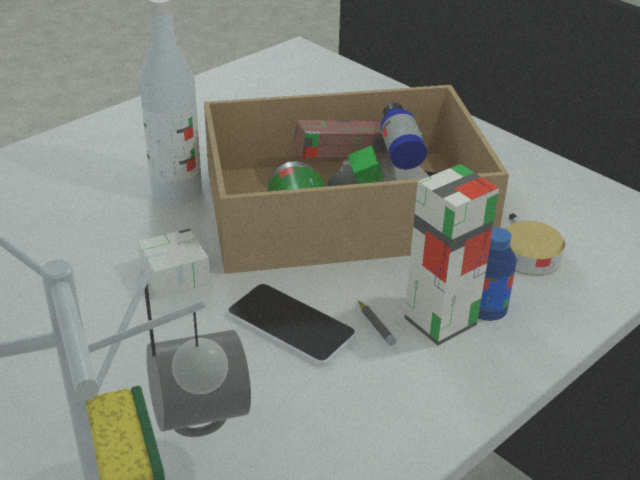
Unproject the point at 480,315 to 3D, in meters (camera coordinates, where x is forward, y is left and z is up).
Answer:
(1.148, -0.202, -0.095)

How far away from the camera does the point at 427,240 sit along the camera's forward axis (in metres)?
1.052

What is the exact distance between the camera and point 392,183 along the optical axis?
1180 millimetres

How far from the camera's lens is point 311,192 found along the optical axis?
1163 mm

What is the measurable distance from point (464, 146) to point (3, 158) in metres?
0.717

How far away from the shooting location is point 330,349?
1.090 metres

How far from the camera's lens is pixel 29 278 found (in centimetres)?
119.9

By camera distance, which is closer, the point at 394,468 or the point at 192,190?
the point at 394,468

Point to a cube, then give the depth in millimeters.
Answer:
(366, 166), 1295 millimeters

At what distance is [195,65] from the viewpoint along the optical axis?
372.4cm

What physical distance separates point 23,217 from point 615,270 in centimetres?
83.2

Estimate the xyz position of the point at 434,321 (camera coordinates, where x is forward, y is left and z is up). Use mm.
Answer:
(1097, -137, -98)

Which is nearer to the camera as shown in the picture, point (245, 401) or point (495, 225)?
point (245, 401)

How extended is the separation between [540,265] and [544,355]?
15.4 cm

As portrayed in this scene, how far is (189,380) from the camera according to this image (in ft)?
2.254

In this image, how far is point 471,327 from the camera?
1.137 meters

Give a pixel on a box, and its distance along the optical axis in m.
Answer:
[449,252], 1.026 m

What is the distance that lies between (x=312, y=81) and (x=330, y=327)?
680 mm

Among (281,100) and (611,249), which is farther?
(281,100)
